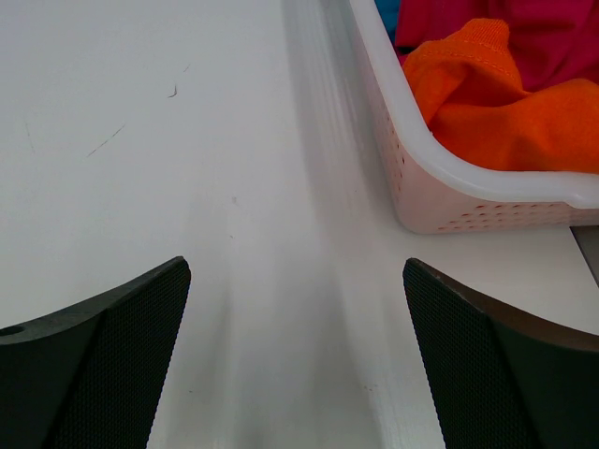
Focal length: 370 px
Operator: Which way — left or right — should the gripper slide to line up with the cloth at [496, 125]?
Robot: right
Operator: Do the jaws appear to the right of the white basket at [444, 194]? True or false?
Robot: false
